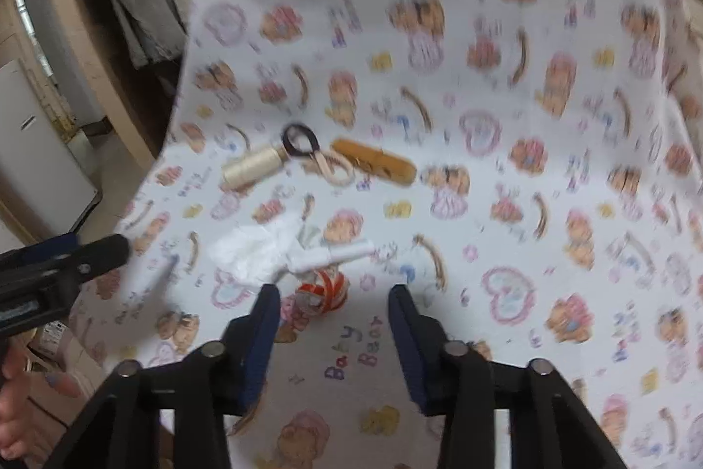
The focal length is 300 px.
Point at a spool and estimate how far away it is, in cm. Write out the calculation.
Pixel: (264, 160)
Edge pixels: (223, 179), (286, 152)
Size in the image = sqrt((286 - 223)^2 + (179 - 152)^2) = 69 px
Physical size ≈ 5.6 cm
Distance = focal length * physical size / size in the image = 300 * 5.6 / 69 = 24.3 cm
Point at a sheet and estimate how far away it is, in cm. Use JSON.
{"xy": [498, 36], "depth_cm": 14.7}
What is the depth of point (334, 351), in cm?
14.3
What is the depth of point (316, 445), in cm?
11.1
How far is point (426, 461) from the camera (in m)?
0.096
